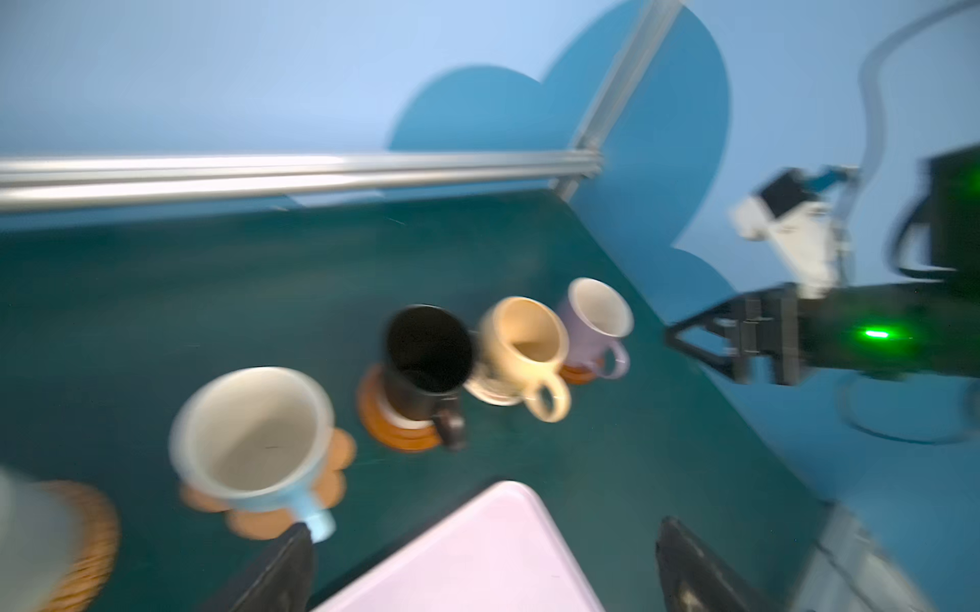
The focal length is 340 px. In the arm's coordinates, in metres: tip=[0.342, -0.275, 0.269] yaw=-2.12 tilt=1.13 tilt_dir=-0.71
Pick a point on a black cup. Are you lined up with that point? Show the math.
Black cup: pixel (430, 349)
Where the gripper would land if lowered straight down: (382, 584)
Offset right in the picture ≈ 0.013 m
Offset up in the picture ≈ 0.191 m
Picture right, in the arm's axes = (cos(yaw), sin(yaw)) = (cos(-2.12), sin(-2.12)) = (-0.522, -0.853)
Picture up, in the arm's axes = (-sin(yaw), cos(yaw)) = (0.853, -0.522)
Move = offset right × picture right + offset up × picture up = 0.013 × (-0.522, -0.853) + 0.191 × (0.853, -0.522) = (0.156, -0.111) m
Target = tip + move = (0.342, -0.275) + (0.156, -0.111) = (0.498, -0.386) m
Length of the move = √(0.156² + (-0.111)²) = 0.191 m
Lined up (within 0.02 m)? 0.191 ≥ 0.02, so no
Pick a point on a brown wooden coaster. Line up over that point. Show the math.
Brown wooden coaster: pixel (410, 440)
Where the gripper would land if lowered straight down: (382, 584)
Offset right in the picture ≈ 0.008 m
Offset up in the picture ≈ 0.113 m
Picture right, in the arm's axes = (cos(yaw), sin(yaw)) = (cos(-2.12), sin(-2.12)) = (-0.522, -0.853)
Picture up, in the arm's axes = (-sin(yaw), cos(yaw)) = (0.853, -0.522)
Move = offset right × picture right + offset up × picture up = 0.008 × (-0.522, -0.853) + 0.113 × (0.853, -0.522) = (0.092, -0.066) m
Target = tip + move = (0.342, -0.275) + (0.092, -0.066) = (0.434, -0.341) m
Length of the move = √(0.092² + (-0.066)²) = 0.113 m
Lined up before moving (within 0.02 m)? 0.113 ≥ 0.02, so no
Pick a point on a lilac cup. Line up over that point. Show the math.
Lilac cup: pixel (600, 302)
Where the gripper would land if lowered straight down: (382, 584)
Offset right in the picture ≈ 0.226 m
Offset up in the picture ≈ 0.285 m
Picture right, in the arm's axes = (cos(yaw), sin(yaw)) = (cos(-2.12), sin(-2.12)) = (-0.522, -0.853)
Picture up, in the arm's axes = (-sin(yaw), cos(yaw)) = (0.853, -0.522)
Move = offset right × picture right + offset up × picture up = 0.226 × (-0.522, -0.853) + 0.285 × (0.853, -0.522) = (0.125, -0.342) m
Target = tip + move = (0.342, -0.275) + (0.125, -0.342) = (0.467, -0.617) m
Length of the move = √(0.125² + (-0.342)²) = 0.364 m
Lined up before moving (within 0.02 m)? 0.364 ≥ 0.02, so no
